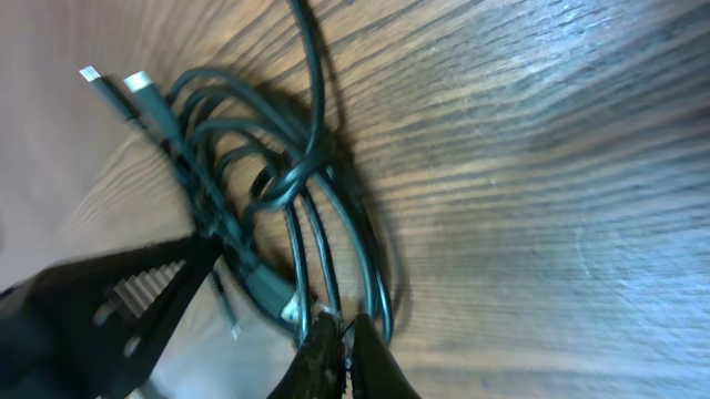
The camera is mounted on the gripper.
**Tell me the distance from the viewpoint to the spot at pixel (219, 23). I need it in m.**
Around 0.155 m.

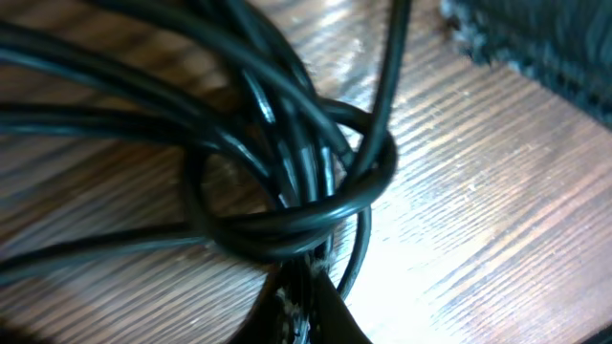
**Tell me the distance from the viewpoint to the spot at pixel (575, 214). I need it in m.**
Around 0.144 m.

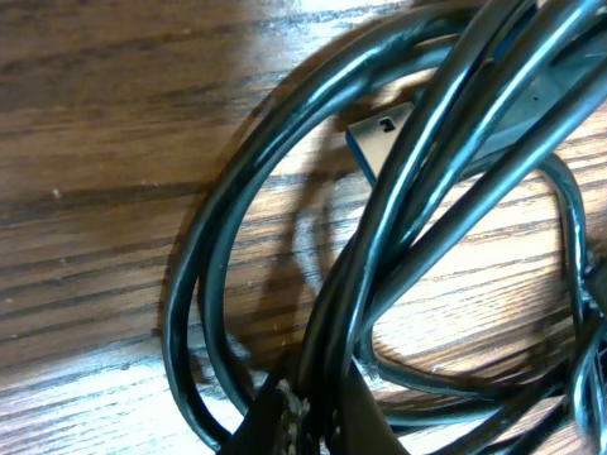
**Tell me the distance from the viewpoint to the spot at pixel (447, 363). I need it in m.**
Around 0.117 m.

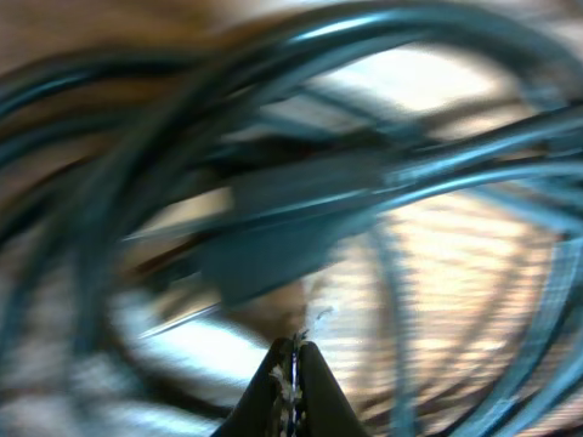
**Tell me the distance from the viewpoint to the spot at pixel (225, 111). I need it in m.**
Around 0.071 m.

